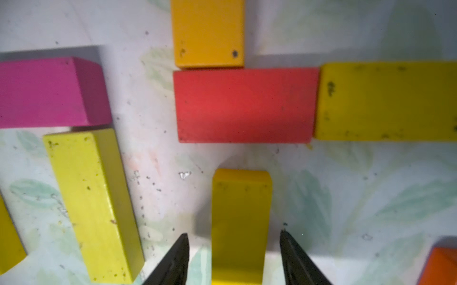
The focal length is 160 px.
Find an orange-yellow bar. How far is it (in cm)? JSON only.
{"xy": [208, 35], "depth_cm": 6.3}
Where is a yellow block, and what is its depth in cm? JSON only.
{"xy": [386, 101], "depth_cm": 6.3}
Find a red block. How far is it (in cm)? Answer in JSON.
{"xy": [244, 106], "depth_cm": 6.8}
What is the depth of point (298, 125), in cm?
6.8
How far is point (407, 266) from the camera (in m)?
0.096
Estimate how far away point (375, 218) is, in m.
0.090
